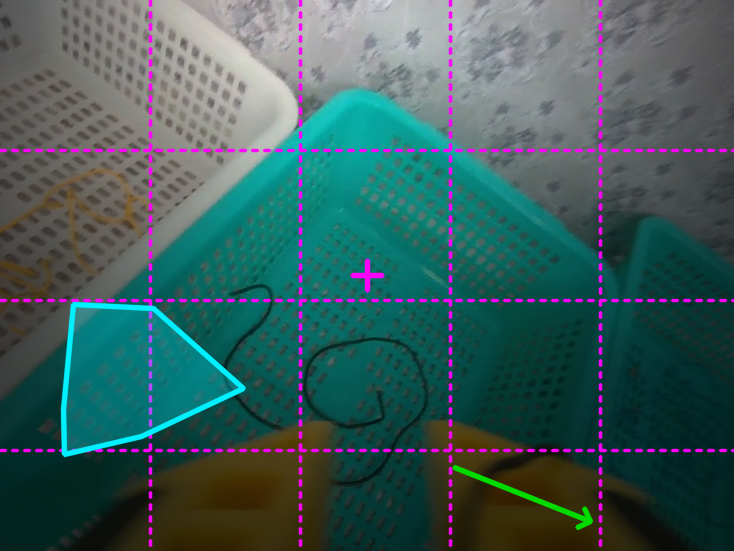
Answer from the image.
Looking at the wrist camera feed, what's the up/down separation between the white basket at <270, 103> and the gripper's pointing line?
It's 1.8 inches up.
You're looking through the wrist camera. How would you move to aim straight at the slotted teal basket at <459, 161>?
Move the gripper 2.4 inches to the right and 0.1 inches up.
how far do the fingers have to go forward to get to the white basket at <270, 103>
About 10.5 inches.
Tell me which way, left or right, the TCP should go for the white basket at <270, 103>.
Looks like left.
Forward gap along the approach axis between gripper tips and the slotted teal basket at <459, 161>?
About 11.1 inches.
